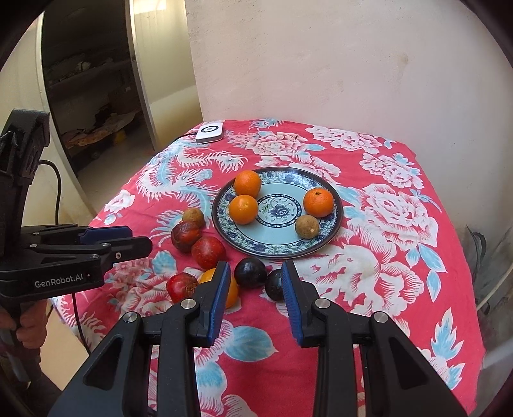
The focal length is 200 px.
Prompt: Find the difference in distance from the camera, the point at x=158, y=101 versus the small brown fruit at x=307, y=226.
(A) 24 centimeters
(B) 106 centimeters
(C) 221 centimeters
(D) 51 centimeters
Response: B

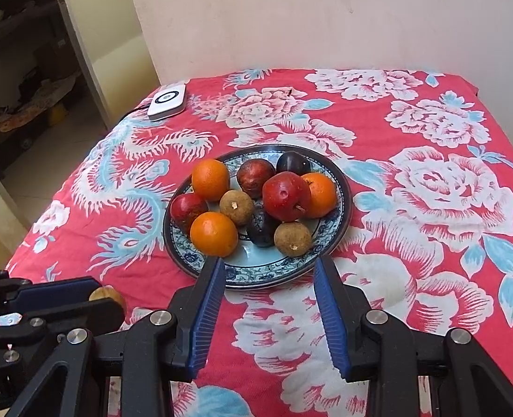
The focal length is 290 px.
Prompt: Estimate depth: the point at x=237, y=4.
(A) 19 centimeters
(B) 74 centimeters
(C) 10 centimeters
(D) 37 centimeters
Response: D

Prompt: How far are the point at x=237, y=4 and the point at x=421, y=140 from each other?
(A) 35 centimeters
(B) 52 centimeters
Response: A

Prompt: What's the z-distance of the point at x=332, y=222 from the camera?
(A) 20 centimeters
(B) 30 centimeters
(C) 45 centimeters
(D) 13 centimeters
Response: A

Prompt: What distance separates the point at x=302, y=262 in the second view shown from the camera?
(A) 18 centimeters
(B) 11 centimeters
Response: A

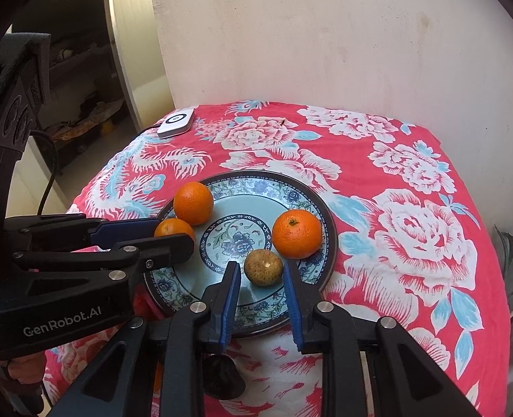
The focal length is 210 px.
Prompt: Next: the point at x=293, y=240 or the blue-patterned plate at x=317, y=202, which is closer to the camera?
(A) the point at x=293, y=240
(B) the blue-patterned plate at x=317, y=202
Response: A

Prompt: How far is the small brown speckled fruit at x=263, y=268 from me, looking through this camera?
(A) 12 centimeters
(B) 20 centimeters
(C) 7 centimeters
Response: A

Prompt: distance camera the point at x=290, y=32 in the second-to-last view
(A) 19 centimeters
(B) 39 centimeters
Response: B

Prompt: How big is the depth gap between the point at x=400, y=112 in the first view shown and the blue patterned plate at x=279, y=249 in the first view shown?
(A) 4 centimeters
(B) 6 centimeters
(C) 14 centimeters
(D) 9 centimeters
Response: C

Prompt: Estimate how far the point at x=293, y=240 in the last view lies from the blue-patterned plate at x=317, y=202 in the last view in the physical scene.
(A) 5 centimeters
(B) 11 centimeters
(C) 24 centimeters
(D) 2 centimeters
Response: A

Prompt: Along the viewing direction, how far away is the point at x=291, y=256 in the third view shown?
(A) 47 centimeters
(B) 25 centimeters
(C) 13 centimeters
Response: C

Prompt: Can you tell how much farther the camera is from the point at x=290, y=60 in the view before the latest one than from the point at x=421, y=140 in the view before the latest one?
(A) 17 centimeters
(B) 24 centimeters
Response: A

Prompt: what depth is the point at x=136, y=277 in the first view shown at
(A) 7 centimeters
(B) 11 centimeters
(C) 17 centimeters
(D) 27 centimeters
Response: C

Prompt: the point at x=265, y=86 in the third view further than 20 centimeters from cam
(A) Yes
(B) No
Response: A

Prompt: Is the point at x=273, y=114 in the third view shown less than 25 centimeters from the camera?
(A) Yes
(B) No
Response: B

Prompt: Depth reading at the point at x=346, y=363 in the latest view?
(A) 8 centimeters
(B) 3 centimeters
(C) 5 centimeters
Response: C

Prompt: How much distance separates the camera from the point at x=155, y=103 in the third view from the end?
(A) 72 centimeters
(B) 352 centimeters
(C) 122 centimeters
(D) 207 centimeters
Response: C

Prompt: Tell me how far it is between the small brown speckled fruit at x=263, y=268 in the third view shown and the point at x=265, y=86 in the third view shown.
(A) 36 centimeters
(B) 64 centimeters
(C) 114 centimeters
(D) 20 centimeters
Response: A

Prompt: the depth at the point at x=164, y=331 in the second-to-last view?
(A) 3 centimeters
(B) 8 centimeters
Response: B

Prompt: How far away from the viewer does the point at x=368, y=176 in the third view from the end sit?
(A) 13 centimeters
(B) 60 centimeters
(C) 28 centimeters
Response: C

